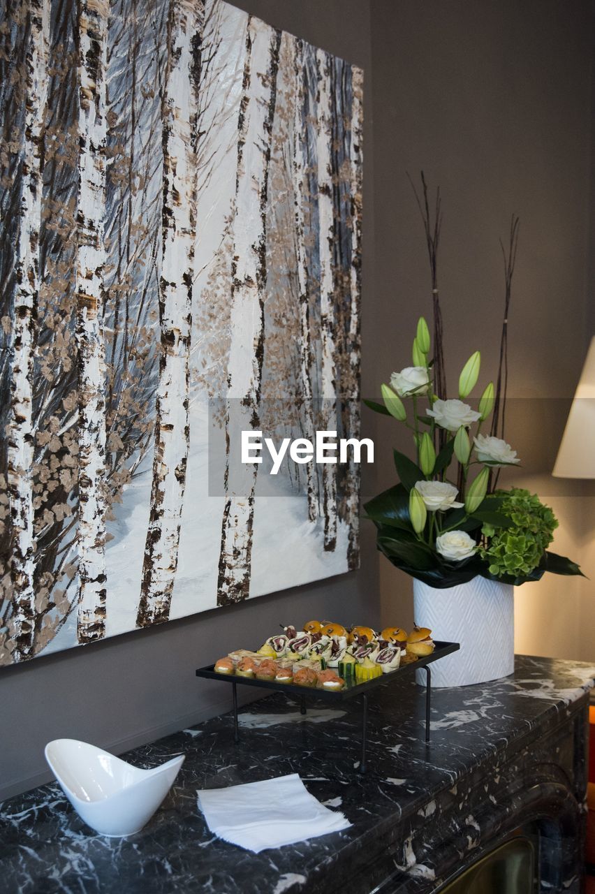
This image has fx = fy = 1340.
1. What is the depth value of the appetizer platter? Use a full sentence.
The distance between the lens and the appetizer platter is 7.1 ft.
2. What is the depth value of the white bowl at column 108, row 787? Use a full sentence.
The distance between the lens and the white bowl at column 108, row 787 is 6.3 ft.
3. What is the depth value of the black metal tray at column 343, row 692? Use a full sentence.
The distance between the lens and the black metal tray at column 343, row 692 is 6.5 ft.
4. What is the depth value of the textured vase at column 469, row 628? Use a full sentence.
The distance between the lens and the textured vase at column 469, row 628 is 8.1 ft.
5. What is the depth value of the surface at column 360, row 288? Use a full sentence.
The distance between the lens and the surface at column 360, row 288 is 8.6 ft.
